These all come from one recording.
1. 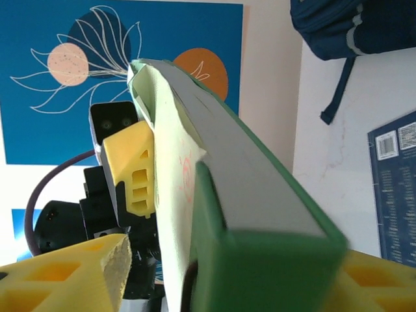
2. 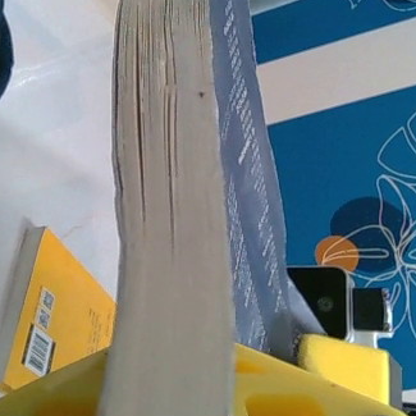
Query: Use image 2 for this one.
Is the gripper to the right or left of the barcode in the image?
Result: Right.
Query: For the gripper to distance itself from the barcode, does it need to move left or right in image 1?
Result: Left.
